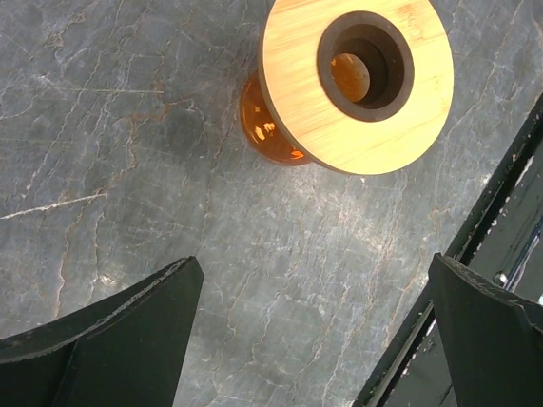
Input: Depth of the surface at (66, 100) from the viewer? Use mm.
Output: Roughly 316mm
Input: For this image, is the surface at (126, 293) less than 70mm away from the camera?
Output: No
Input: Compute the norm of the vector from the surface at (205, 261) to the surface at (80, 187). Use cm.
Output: Roughly 10.8cm
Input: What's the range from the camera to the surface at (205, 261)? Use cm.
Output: Roughly 34.6cm
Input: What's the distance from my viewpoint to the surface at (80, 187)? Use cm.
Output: Roughly 32.0cm
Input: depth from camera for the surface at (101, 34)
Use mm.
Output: Roughly 321mm
